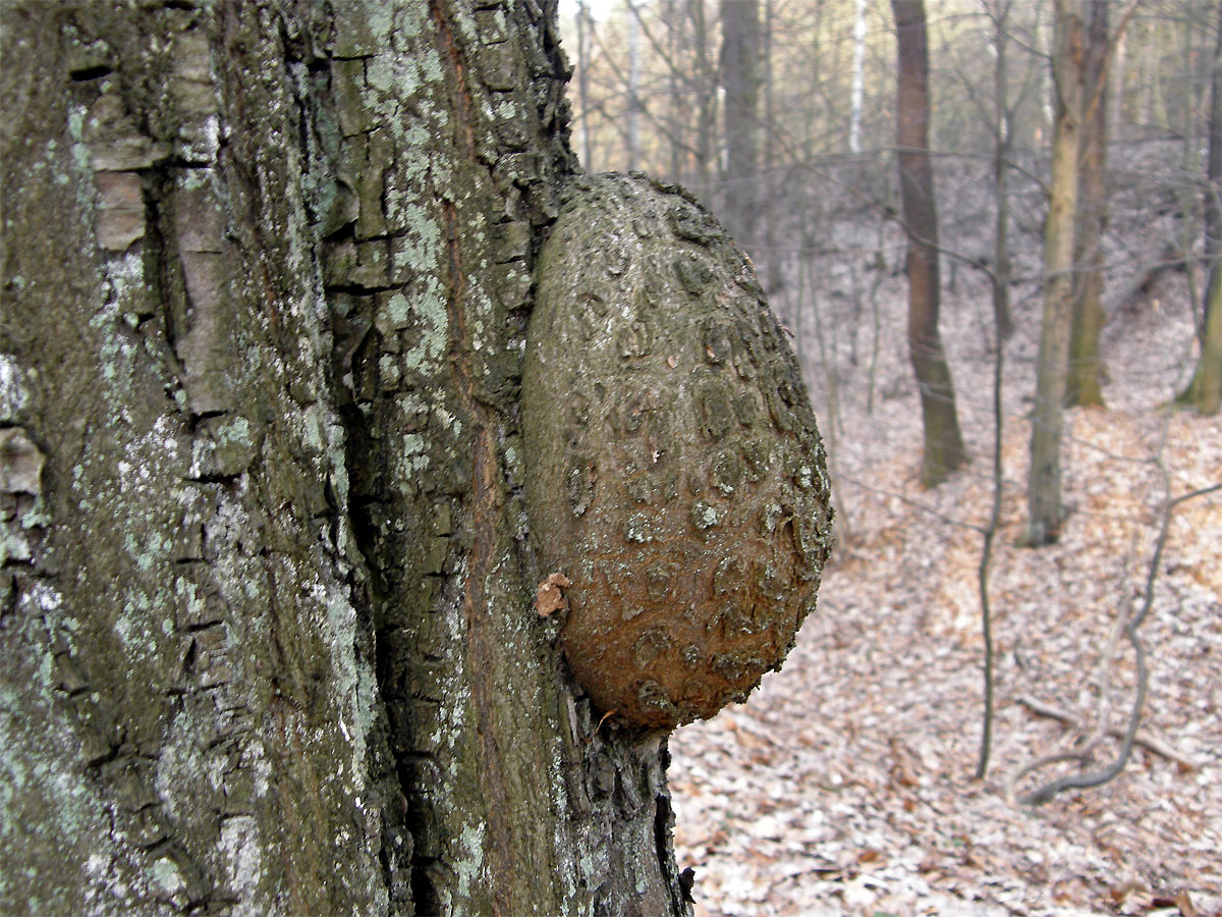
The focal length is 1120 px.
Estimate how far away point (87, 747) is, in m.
1.354
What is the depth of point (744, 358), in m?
1.549
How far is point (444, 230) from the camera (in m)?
1.555
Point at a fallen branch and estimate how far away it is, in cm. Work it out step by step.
Position in the image: (1111, 732)
Edge pixels: (1015, 698), (1197, 764)
Span in pixels = √((1197 − 1015)² + (764 − 698)²) = 194 px
Real span ≈ 75.0 cm
Depth = focal length × real span ÷ span in pixels = 1120 × 75.0 ÷ 194 = 433.0 cm
